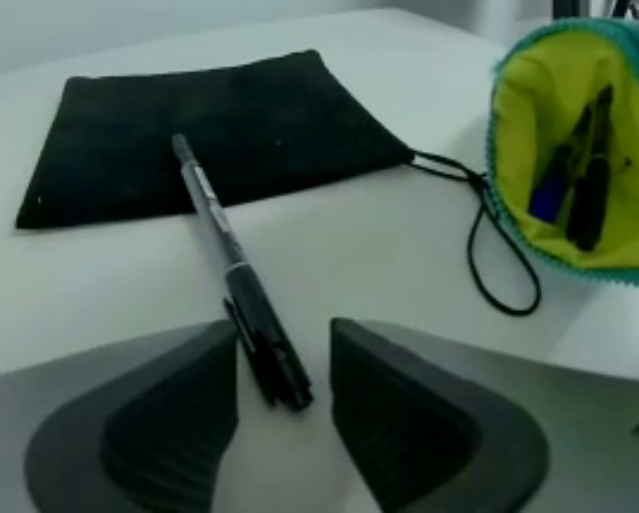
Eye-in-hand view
Q1. Let me know the depth of the black pen @ (x=227, y=254). A rough figure will do. Don't use digits. (Use "not visible" if it's out of view.)
A1. Fourteen centimetres.

